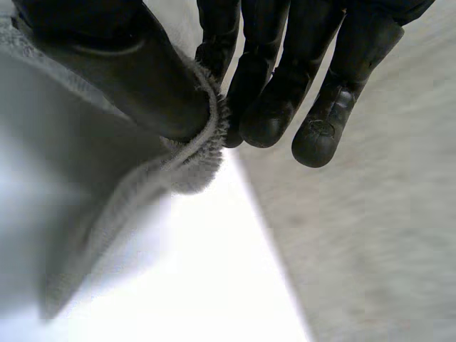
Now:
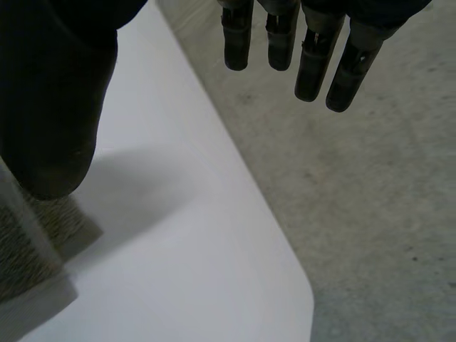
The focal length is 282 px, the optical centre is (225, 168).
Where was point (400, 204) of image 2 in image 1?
out of view
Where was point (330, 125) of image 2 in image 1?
[375, 265]
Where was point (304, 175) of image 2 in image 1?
[346, 312]
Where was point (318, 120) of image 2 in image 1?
[363, 257]
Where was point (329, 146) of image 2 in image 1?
[374, 286]
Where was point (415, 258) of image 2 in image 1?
out of view
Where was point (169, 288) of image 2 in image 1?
out of view
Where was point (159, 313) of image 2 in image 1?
out of view
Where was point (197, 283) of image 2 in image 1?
out of view
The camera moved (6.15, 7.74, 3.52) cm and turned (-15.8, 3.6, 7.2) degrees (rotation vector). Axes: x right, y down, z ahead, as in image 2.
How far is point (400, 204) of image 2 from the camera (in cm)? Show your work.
Match in image 1: out of view, so can't triangulate
Depth by eye ≈ 51.8 cm
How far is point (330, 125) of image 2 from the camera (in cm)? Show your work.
Match in image 1: (375, 265)
Lens distortion: small
Corrected for the turn = (375, 265) rotated by (15.8, -3.6, -7.2) degrees = (352, 166)
Disparity in y = 166 - 125 = 41 px
Pixels from centre = 166 - 168 = -2 px
Depth = (focal length * move down - pixels from centre * move ahead) / disparity = (282 * 7.74 - (-2) * 3.52) / 41 = (2182.68 - (-7.04)) / 41 = 2189.72 / 41 = 53.4 cm
